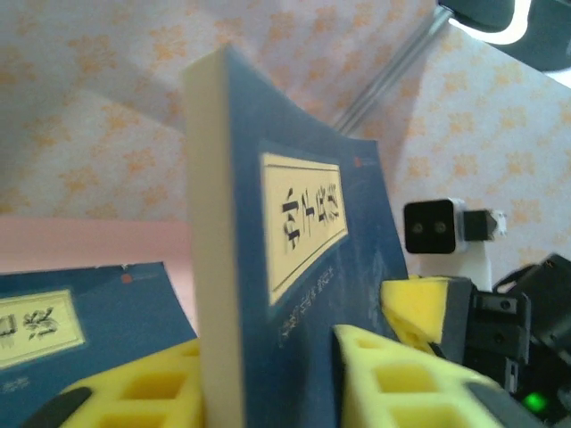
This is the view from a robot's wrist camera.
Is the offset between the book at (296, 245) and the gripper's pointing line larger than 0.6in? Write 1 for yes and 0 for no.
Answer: 1
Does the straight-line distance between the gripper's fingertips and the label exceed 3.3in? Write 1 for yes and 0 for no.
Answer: 0
